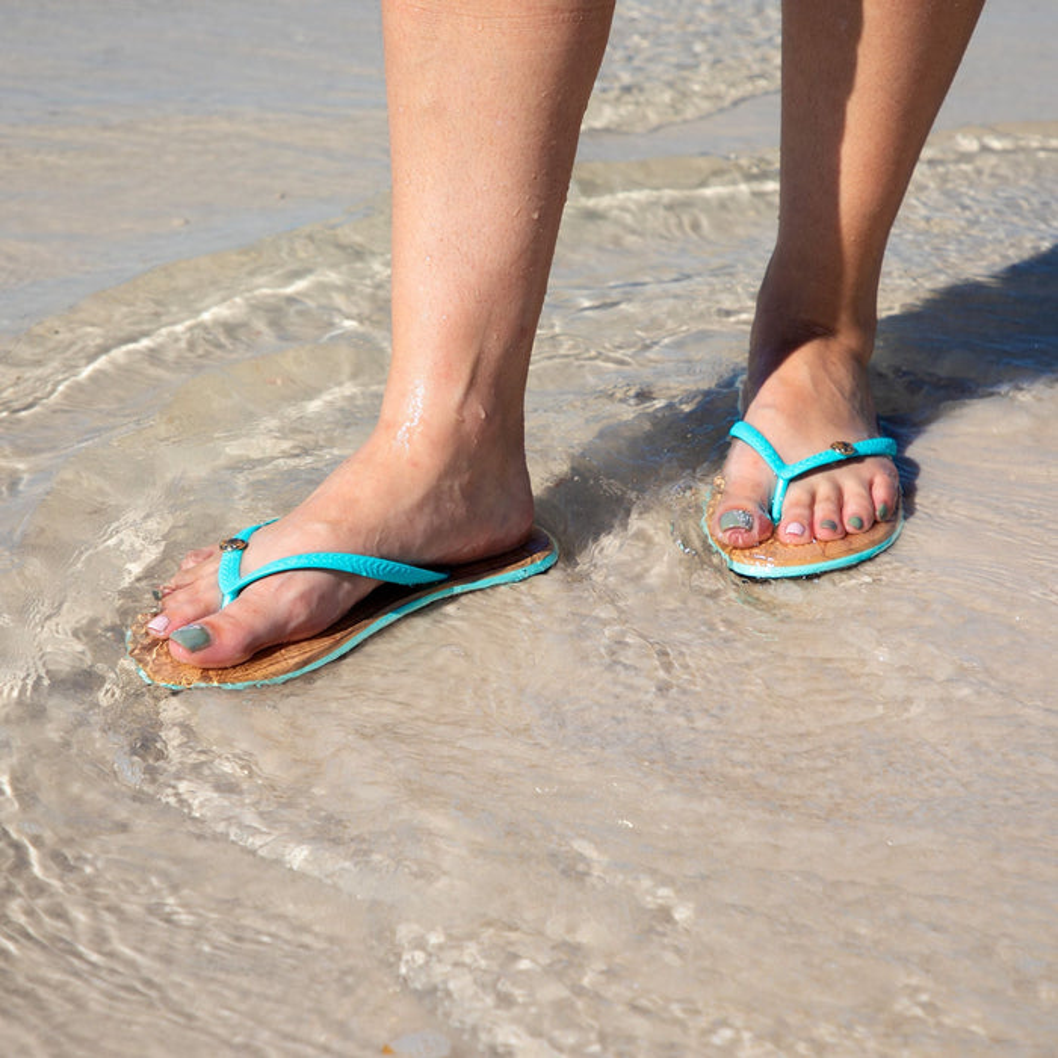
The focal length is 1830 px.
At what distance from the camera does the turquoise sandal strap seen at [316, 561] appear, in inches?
About 37.9 in from the camera.
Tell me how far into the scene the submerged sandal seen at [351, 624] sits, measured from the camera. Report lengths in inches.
Its depth is about 38.6 in.
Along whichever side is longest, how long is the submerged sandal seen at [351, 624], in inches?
Maybe 9.2 in.
